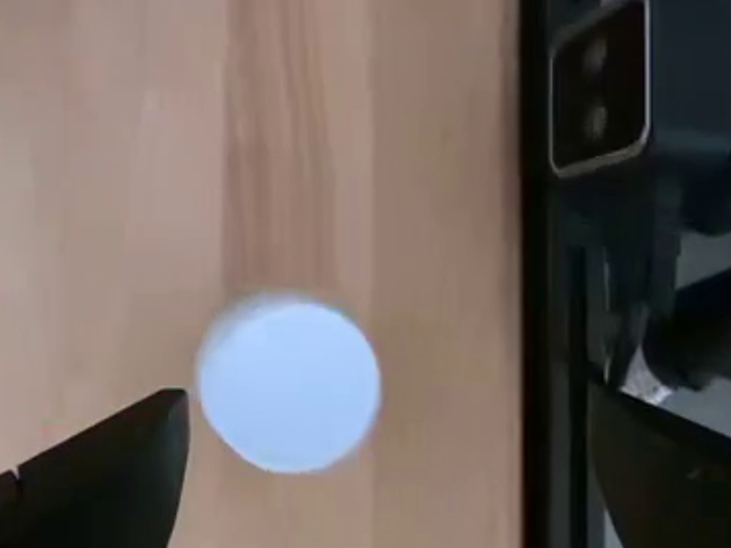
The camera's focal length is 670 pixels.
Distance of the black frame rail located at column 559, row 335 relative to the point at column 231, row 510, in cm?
Around 11.7 centimetres
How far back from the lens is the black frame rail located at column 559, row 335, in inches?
Around 8.6 inches
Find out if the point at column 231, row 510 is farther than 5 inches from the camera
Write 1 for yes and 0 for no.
1
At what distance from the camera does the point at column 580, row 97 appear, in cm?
Around 19.9 centimetres
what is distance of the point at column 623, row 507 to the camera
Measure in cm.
Around 9.6 centimetres
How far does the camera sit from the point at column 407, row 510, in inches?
Around 8.2 inches
